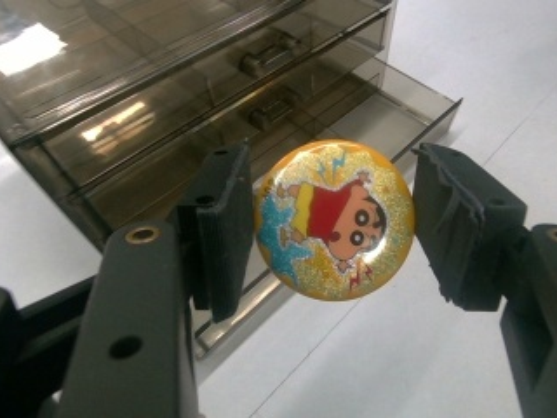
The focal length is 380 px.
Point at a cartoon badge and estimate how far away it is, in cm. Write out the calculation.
Location: (335, 202)
Edge pixels: (334, 140), (334, 298)
Span in the image = 298 - 140 = 158 px
Physical span ≈ 4.1 cm
Depth = focal length * physical span / span in the image = 380 * 4.1 / 158 = 9.9 cm
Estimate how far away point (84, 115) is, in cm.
14.2
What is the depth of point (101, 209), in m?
0.172
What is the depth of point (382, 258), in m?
0.098
